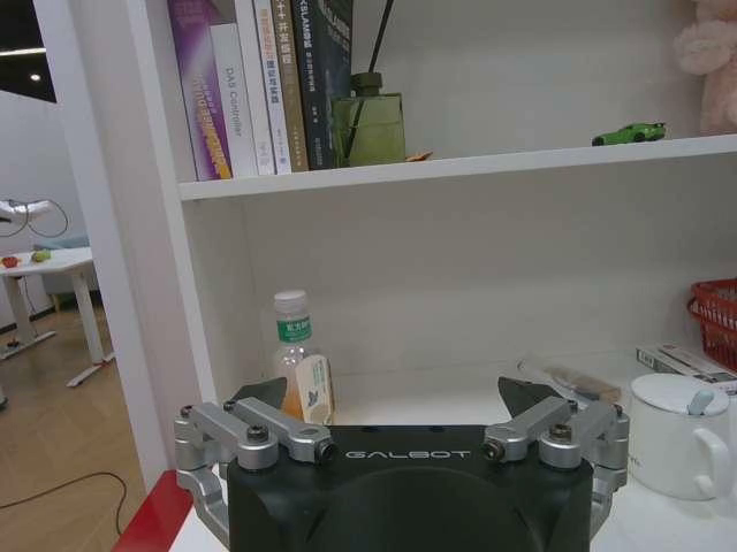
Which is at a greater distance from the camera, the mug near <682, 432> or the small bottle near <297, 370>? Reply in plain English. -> Farther: the small bottle
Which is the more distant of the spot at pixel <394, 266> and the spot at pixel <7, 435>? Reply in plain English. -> That's the spot at pixel <7, 435>.
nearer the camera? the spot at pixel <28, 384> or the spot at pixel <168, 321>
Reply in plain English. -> The spot at pixel <168, 321> is nearer the lens.
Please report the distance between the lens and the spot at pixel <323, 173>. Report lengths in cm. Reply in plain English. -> About 48.2 centimetres from the camera.
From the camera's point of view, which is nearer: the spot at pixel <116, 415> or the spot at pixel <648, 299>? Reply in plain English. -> The spot at pixel <648, 299> is closer to the camera.
